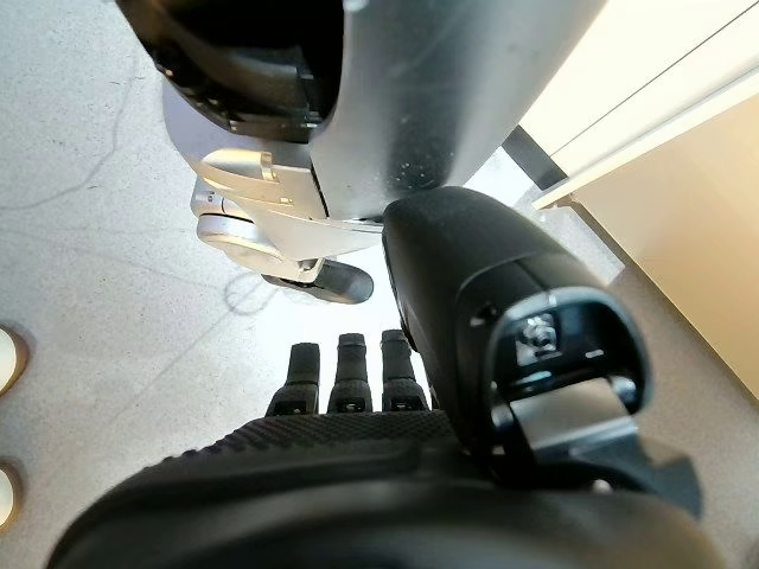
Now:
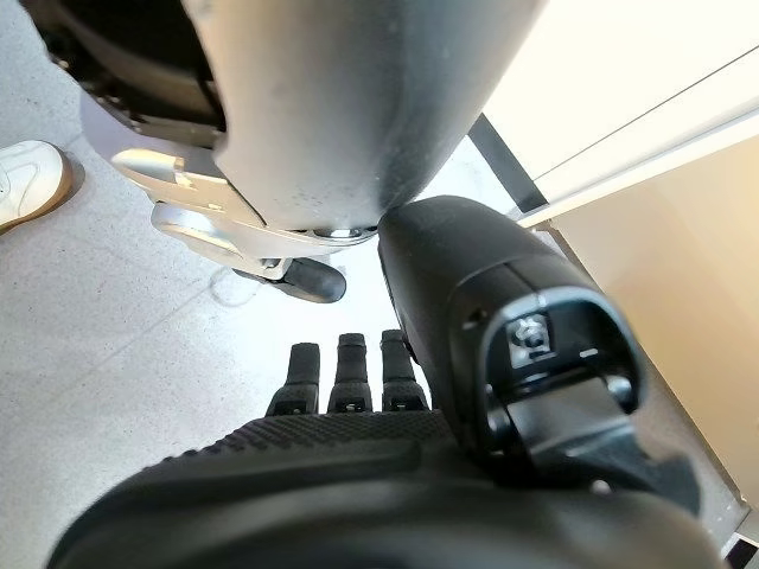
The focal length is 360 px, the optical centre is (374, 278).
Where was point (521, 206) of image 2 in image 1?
[539, 184]
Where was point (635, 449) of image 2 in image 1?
on the gripper
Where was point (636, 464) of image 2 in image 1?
on the gripper
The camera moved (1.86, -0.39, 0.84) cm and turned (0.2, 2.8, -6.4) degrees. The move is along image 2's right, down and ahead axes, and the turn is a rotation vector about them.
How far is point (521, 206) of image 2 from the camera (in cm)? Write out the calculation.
Match in image 1: (539, 184)
Lens distortion: small
Corrected for the turn = (539, 184) rotated by (-0.2, -2.8, 6.4) degrees = (527, 205)
Disparity in x = 527 - 521 = 6 px, too small to triangulate
Depth by eye ≈ 83.4 cm
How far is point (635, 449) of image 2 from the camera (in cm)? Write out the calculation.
Match in image 1: it moves with the camera, so can't triangulate
Depth by eye ≈ 4.8 cm
